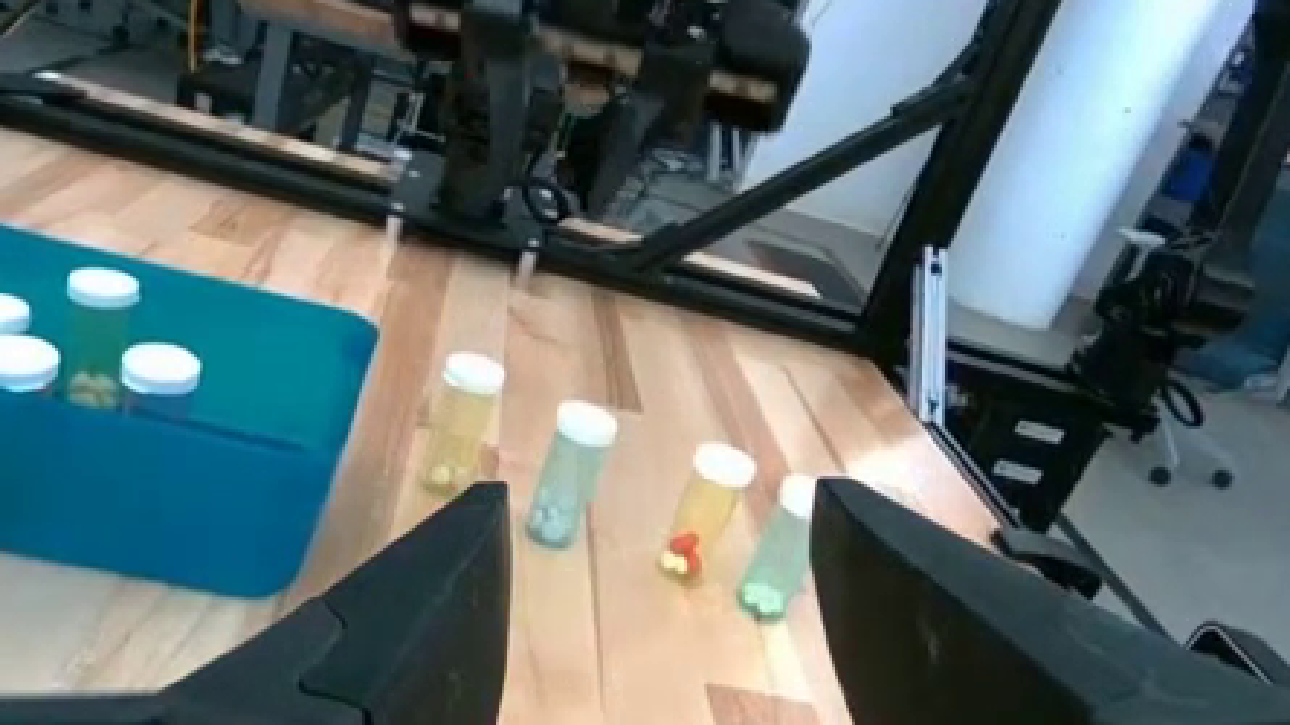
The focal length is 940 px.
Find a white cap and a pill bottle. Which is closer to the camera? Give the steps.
White cap: pixel (157, 363), depth ≈ 33.9 cm
Pill bottle: pixel (473, 369), depth ≈ 42.5 cm
Depths: 33.9 < 42.5
Closer to the camera: white cap
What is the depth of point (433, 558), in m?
0.084
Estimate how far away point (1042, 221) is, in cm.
425.3
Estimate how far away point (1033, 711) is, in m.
0.064
